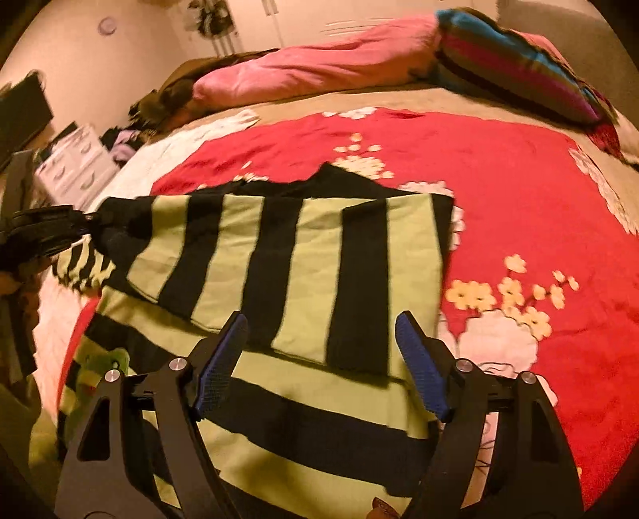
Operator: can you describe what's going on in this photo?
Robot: a black gripper with blue pads is held over a bed, where a yellow-green and black garment is partly folded on a red cover with flowers. rolled-up bedding, including something pink and a multicolored bundle, lies along the far side. another gripper-like device is visible at the left edge, near a small pale drawer unit.
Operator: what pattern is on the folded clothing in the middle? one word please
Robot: striped
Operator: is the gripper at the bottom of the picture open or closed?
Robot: it's open, with a wide gap between its two jaws.
Operator: Which is at a greater distance from the camera, the small green-and-black striped sweater at (288,272) or the spot at (312,67)?
Robot: The spot at (312,67)
